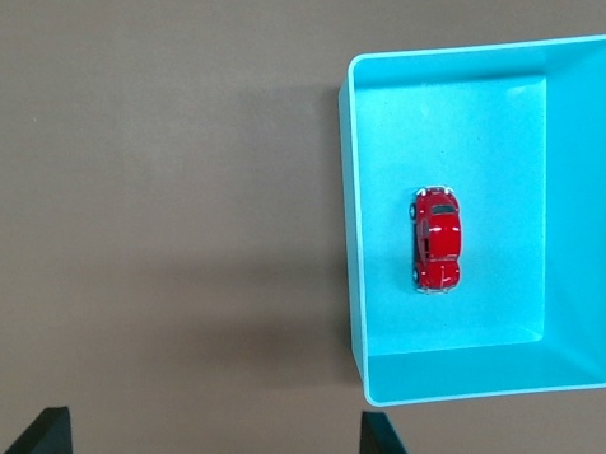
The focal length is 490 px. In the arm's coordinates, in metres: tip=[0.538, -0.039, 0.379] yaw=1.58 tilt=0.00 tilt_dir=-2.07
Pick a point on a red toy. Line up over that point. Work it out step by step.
Red toy: at (434, 210)
Spot straight below the gripper: (240, 259)
Gap right in the image ≈ 0.199 m
Gap up in the image ≈ 0.052 m
Image right, in the arm's axes = (cos(yaw), sin(yaw)) = (cos(1.58), sin(1.58)) = (-0.009, 1.000)
Image up, in the arm's axes = (-sin(yaw), cos(yaw)) = (-1.000, -0.009)
Move = gap right × image right + gap up × image up = 0.199 × (-0.009, 1.000) + 0.052 × (-1.000, -0.009) = (-0.054, 0.199) m
Target = tip + move = (0.538, -0.039) + (-0.054, 0.199) = (0.484, 0.160) m
Distance to move = √((-0.054)² + 0.199²) = 0.206 m
Already lined up (within 0.02 m)? 0.206 ≥ 0.02, so no
